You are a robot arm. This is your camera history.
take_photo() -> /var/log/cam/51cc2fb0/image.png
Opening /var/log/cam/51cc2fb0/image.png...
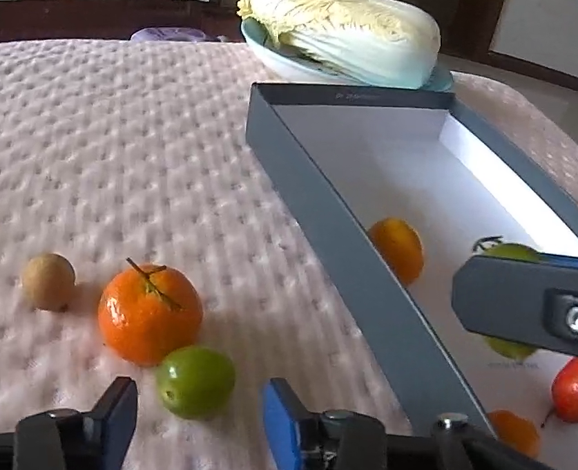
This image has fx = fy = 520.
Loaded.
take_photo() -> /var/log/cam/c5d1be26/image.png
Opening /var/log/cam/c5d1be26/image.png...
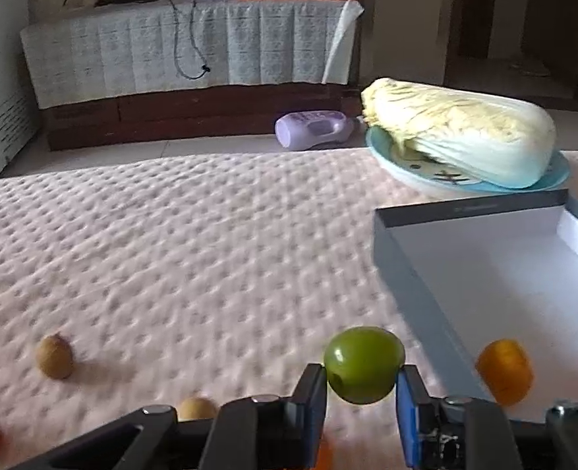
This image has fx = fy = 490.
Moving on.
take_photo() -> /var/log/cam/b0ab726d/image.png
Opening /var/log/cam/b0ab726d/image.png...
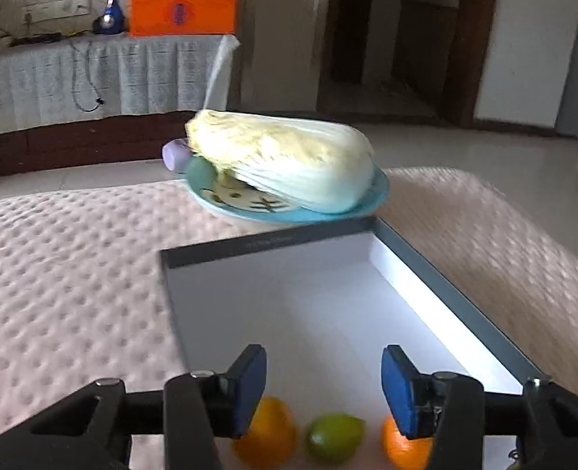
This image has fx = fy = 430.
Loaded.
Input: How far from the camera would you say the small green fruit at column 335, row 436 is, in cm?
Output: 18.8 cm.
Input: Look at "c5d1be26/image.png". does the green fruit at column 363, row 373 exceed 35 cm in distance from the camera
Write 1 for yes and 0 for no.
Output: 0
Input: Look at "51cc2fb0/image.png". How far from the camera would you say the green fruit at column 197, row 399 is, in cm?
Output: 16.9 cm.
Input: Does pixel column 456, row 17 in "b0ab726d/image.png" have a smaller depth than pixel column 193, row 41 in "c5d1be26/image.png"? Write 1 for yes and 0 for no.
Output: 0
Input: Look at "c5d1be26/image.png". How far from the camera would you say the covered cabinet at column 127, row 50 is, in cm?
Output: 160.2 cm.
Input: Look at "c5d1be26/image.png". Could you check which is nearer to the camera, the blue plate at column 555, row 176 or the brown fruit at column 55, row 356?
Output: The brown fruit.
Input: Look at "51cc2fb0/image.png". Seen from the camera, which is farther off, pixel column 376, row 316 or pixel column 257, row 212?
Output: Pixel column 257, row 212.
